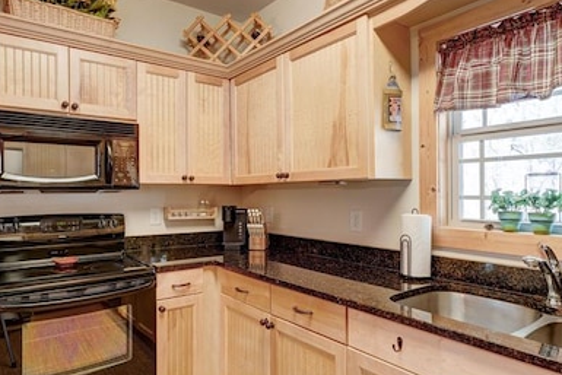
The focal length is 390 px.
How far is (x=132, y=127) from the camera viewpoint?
2.18m

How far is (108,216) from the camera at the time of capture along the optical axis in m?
2.35

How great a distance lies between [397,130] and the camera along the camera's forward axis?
190 centimetres

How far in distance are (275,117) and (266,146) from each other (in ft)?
0.61

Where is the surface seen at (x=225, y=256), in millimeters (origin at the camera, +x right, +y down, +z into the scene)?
(-357, 428, 2414)

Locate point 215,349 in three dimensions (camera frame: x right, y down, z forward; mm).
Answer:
(-396, 951, 2267)

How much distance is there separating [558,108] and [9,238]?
2.63 m

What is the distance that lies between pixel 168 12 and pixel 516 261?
2602 millimetres

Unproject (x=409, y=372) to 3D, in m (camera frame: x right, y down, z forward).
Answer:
(0.41, 0.60, 1.32)

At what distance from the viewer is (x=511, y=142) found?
179 cm

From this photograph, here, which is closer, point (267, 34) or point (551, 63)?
point (551, 63)

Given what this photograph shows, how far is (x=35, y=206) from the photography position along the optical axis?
216 centimetres

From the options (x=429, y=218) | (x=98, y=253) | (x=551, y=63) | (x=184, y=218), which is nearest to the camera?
(x=551, y=63)

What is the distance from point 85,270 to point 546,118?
86.5 inches

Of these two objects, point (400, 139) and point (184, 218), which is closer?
point (400, 139)

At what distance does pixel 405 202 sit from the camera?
6.60 ft

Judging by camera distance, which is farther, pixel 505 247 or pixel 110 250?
pixel 110 250

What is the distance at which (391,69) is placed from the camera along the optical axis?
188 centimetres

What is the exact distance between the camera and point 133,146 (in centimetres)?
217

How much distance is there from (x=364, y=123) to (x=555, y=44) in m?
0.73

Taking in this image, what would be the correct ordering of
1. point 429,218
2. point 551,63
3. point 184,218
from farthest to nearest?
point 184,218 → point 429,218 → point 551,63

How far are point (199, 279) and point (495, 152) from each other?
1.62 m

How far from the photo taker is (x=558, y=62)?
1.53 metres
